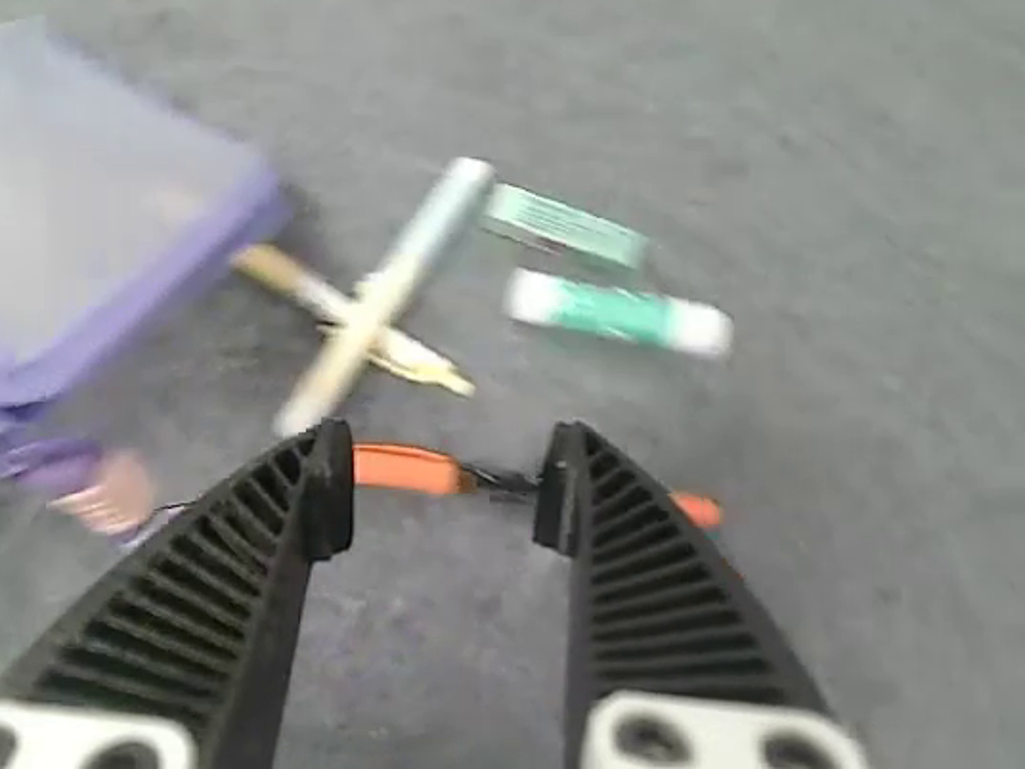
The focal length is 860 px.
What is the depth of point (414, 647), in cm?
29.3
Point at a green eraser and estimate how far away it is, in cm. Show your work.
Position in the image: (521, 215)
Edges: (490, 204), (642, 258)
Size in pixels = √((642 − 490)² + (258 − 204)²) = 161 px
Physical size ≈ 6.7 cm
Depth = focal length × physical size ÷ size in pixels = 860 × 6.7 ÷ 161 = 35.8 cm
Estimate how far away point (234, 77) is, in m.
0.365
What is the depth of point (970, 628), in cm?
32.2
